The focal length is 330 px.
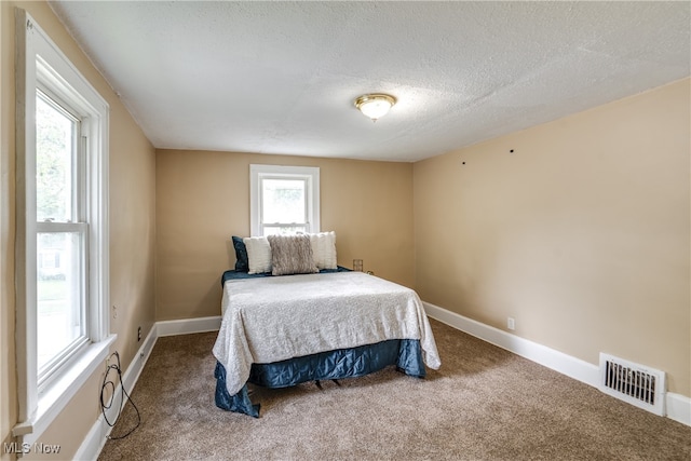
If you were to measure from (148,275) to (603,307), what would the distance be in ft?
13.0

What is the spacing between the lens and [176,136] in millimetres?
3209

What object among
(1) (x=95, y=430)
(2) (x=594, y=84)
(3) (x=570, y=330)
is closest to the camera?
(1) (x=95, y=430)

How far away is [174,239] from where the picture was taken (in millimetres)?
3746

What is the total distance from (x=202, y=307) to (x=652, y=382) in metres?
4.03

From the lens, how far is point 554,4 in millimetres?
1315

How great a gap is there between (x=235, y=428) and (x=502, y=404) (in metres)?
1.73

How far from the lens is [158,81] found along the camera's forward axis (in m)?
1.99

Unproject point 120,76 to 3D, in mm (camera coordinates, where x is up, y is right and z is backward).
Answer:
(898, -1310, -1916)

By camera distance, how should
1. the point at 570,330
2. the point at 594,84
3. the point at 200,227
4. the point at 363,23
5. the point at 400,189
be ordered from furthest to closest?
the point at 400,189 → the point at 200,227 → the point at 570,330 → the point at 594,84 → the point at 363,23

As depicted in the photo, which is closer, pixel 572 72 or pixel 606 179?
pixel 572 72

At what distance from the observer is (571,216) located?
8.66 feet

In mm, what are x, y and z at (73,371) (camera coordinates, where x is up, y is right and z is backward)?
(-640, -1230, -1491)

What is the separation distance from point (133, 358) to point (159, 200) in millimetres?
1817

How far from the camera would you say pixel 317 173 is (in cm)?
425

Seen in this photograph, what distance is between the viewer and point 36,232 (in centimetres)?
119

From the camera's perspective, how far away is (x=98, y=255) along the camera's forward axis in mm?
1836

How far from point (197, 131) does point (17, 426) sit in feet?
8.26

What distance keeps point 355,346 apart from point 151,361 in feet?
6.23

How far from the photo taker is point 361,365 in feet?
8.13

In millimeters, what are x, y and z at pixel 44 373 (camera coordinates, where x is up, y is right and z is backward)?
(-583, -1231, -1348)

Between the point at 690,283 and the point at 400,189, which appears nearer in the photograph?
the point at 690,283

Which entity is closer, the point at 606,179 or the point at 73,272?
the point at 73,272
